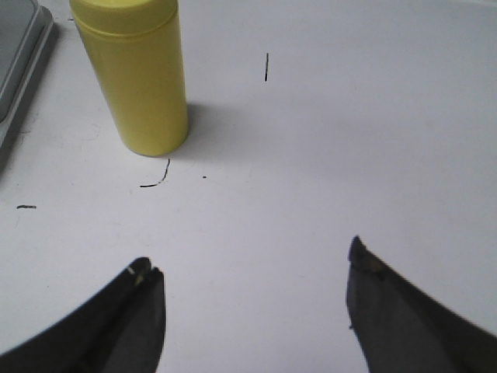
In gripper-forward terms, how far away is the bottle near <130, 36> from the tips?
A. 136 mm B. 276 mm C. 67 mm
A
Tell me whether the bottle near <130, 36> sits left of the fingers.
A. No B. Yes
B
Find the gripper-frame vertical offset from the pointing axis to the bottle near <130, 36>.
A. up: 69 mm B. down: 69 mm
A
